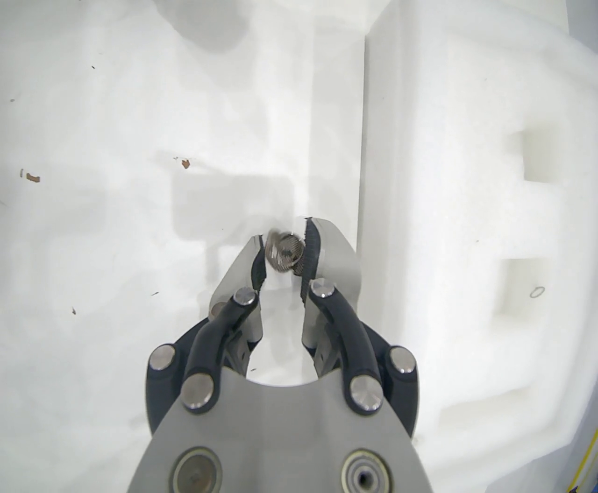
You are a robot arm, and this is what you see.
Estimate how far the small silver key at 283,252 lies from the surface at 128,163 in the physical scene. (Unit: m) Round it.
Estimated: 0.10 meters.
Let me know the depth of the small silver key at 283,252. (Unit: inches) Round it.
The small silver key at 283,252 sits about 5 inches away.
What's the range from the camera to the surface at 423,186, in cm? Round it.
Somewhere near 11 centimeters.
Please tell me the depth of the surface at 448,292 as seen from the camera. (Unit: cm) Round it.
Roughly 12 centimeters.
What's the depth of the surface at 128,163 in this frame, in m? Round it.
It's roughly 0.12 meters from the lens.
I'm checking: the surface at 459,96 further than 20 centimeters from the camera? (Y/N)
N
